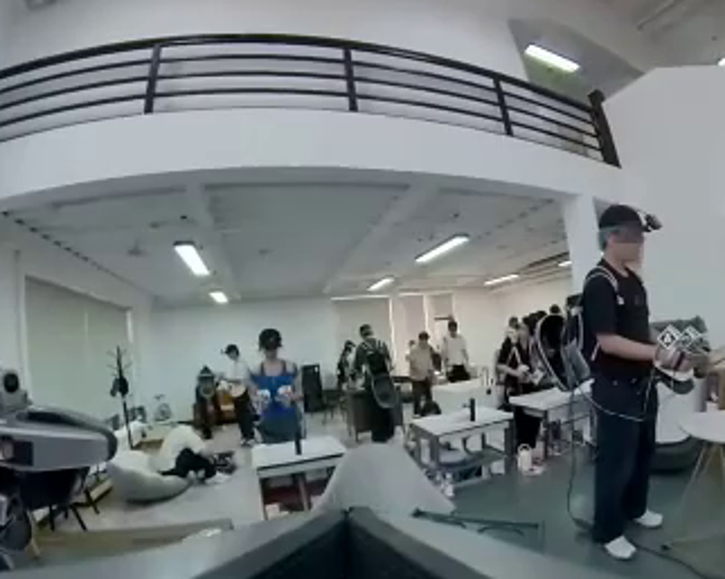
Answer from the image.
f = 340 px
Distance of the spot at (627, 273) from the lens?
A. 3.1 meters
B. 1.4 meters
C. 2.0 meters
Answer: B.
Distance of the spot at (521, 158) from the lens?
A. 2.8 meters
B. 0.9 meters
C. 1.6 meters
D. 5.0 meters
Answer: A.
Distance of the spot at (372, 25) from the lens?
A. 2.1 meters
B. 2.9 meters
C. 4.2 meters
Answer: B.
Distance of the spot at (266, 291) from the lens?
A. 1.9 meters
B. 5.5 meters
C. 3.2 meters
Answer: B.
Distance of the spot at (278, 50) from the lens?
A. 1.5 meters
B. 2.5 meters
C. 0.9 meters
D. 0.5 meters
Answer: B.
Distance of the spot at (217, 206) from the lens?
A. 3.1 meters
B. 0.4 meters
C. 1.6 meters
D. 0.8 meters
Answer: A.
